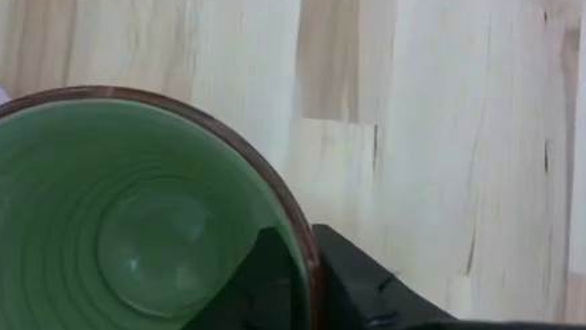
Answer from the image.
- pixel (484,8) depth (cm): 21
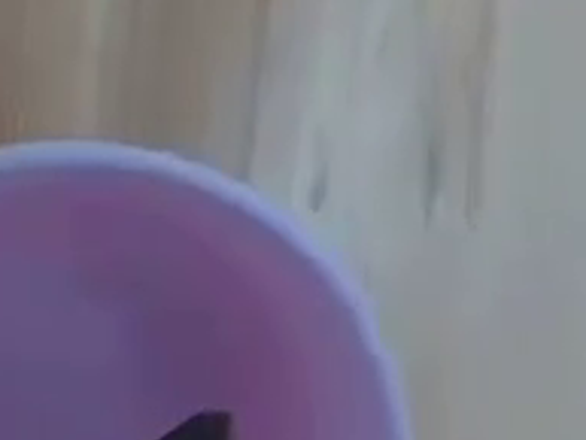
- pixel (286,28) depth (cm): 22
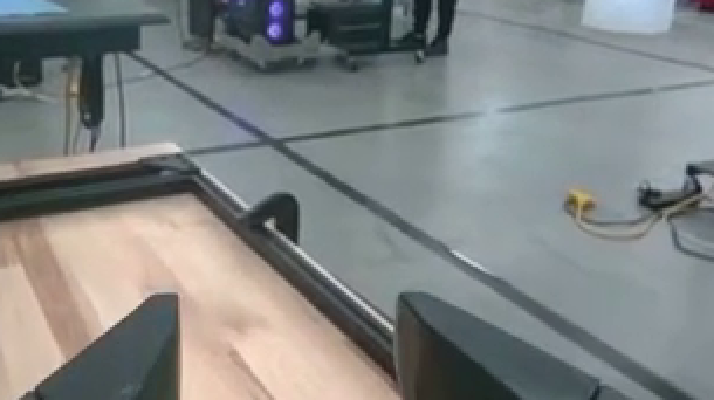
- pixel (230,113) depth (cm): 404
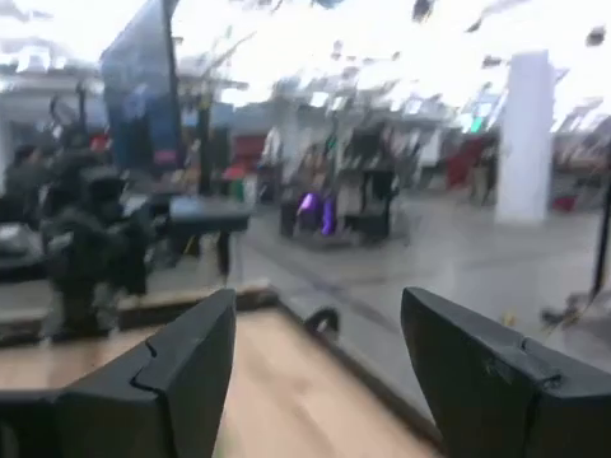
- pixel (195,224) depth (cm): 116
